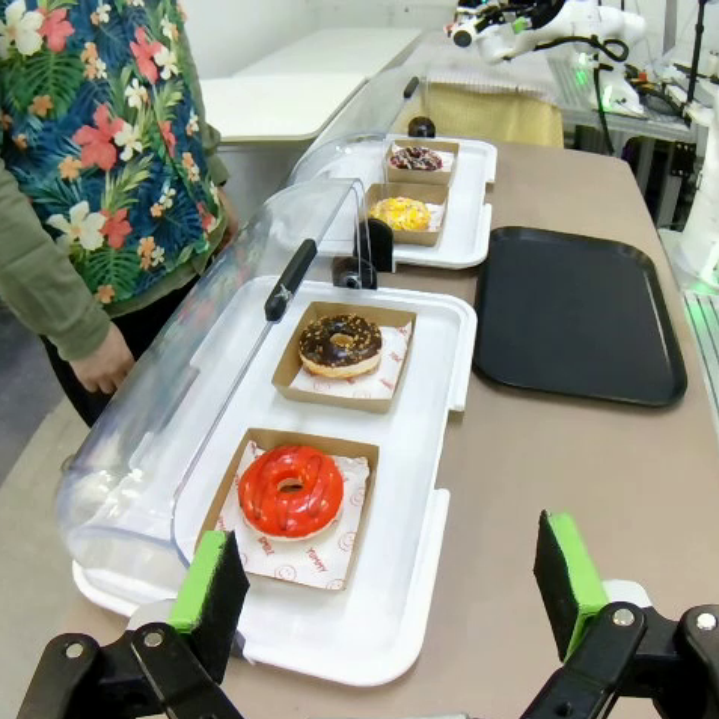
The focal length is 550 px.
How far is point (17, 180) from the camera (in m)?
0.545
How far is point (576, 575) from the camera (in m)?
0.106
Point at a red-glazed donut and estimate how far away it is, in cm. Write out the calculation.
Location: (291, 490)
Edges: (238, 492), (342, 492)
Size in the image = 342 - 238 = 104 px
Physical size ≈ 9.1 cm
Distance = focal length × physical size / size in the image = 550 × 9.1 / 104 = 48.1 cm
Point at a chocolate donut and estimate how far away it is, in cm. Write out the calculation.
Location: (341, 345)
Edges: (299, 346), (382, 346)
Size in the image = 382 - 299 = 83 px
Physical size ≈ 9.1 cm
Distance = focal length × physical size / size in the image = 550 × 9.1 / 83 = 60.3 cm
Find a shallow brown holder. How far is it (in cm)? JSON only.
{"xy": [385, 317], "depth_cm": 64.4}
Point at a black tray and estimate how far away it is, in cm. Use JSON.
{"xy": [573, 315], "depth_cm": 65.7}
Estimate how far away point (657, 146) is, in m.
1.937
